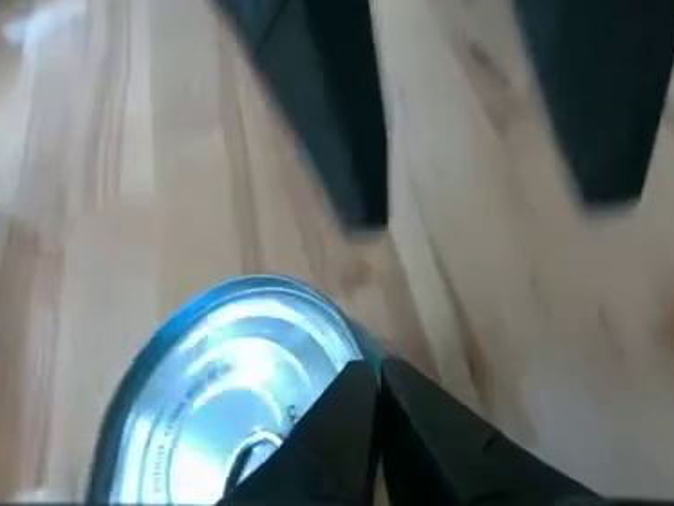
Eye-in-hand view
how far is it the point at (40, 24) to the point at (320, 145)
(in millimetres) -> Approx. 363 mm.
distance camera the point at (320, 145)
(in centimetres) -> Approx. 9.2 cm.
